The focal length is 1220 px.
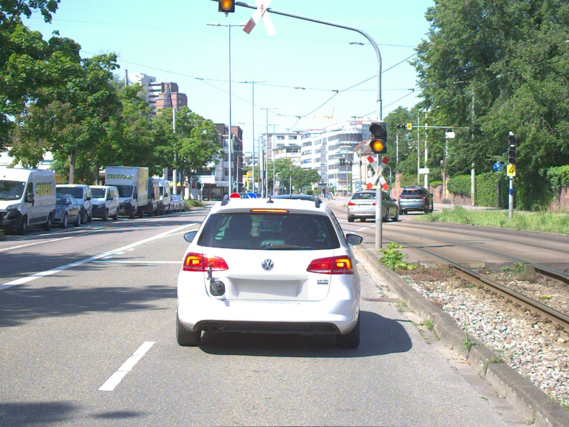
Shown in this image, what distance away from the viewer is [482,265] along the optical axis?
2328cm

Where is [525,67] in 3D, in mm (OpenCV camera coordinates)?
(13888, -8356, 69951)

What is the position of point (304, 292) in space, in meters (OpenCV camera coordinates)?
(0.18, 0.70, 10.93)

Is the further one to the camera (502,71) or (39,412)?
(502,71)

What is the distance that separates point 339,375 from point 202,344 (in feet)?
5.38

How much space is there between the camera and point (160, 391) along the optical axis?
9.17 metres

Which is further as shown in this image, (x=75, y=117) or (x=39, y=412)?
(x=75, y=117)

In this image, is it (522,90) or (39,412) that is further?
(522,90)

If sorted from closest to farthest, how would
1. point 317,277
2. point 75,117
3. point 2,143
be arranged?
1. point 317,277
2. point 2,143
3. point 75,117

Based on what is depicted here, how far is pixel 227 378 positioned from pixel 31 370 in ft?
5.50

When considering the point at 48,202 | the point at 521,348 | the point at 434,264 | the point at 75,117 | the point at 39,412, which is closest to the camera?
the point at 39,412

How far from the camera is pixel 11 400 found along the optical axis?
869 cm

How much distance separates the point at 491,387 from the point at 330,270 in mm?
1853

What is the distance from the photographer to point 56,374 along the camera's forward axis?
10038mm

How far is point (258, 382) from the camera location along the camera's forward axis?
975 cm

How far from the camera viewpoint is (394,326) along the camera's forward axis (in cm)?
1396

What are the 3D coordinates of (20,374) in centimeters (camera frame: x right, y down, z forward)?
(-214, 129, 988)

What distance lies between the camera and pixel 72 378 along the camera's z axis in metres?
9.79

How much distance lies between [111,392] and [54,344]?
291 centimetres

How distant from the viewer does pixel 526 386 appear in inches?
354

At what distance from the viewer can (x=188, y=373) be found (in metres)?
10.1

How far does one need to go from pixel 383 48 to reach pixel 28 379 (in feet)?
66.6

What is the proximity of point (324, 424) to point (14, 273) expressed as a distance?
1488 centimetres
